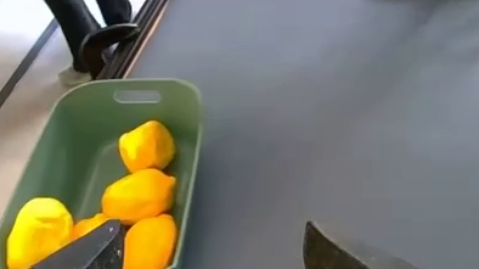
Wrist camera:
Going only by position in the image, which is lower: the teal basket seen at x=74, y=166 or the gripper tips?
the gripper tips
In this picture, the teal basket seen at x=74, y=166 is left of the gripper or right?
left
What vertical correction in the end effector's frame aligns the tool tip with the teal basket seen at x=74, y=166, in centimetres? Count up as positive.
-8.0
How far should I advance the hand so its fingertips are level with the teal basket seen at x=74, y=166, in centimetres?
28.2
